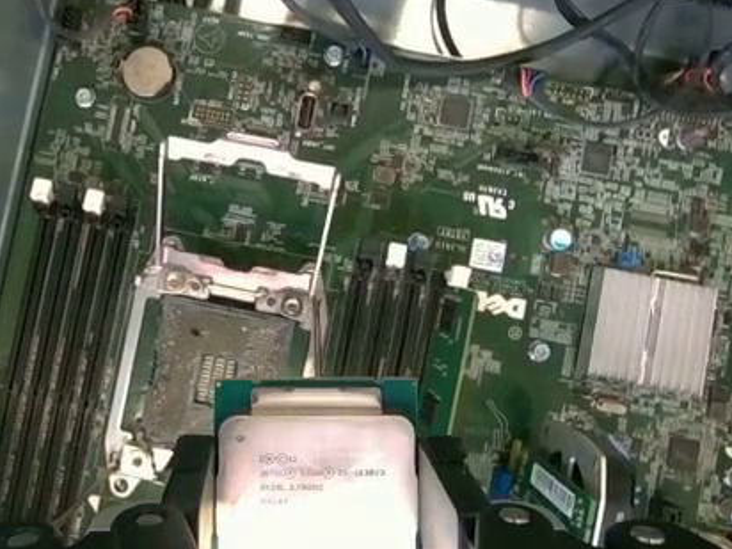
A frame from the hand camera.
Looking at the silver heatsink, how wide is it? Answer in mm. Leave out the unit.

46

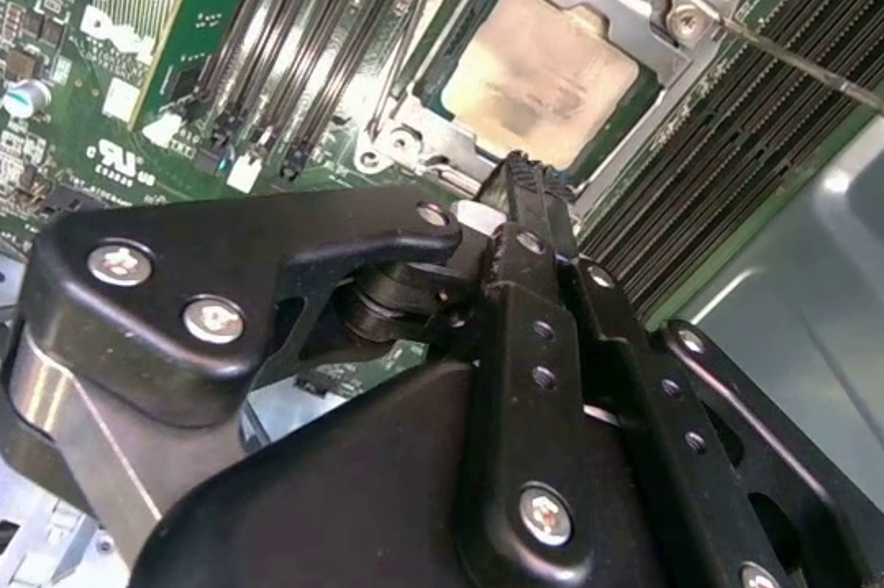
Looking at the chip seen at [537, 84], how wide is it? Answer in mm. Leave out the unit.

43

